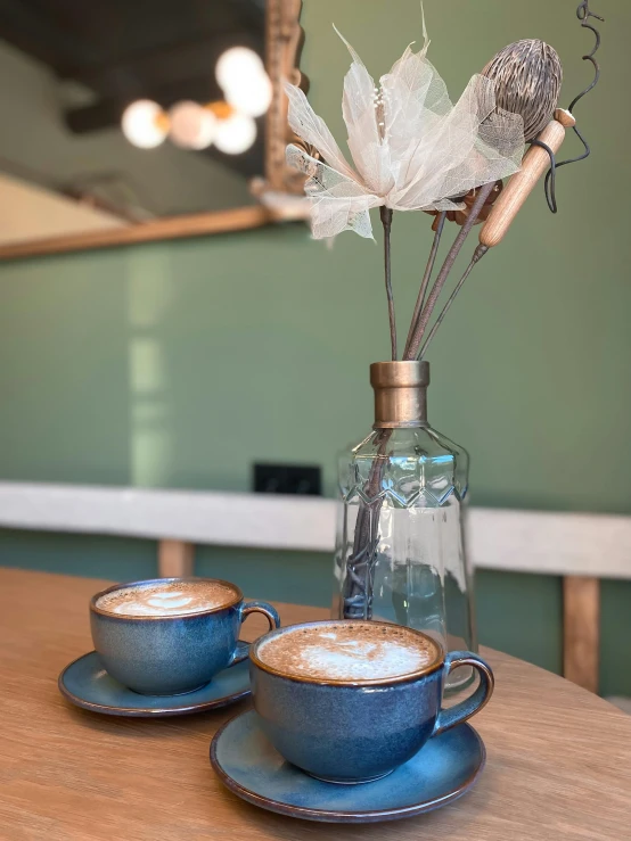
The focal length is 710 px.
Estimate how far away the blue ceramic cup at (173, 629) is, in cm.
51.6
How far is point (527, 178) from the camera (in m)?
0.577
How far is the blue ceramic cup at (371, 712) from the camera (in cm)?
39.2
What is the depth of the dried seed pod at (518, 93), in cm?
57.2
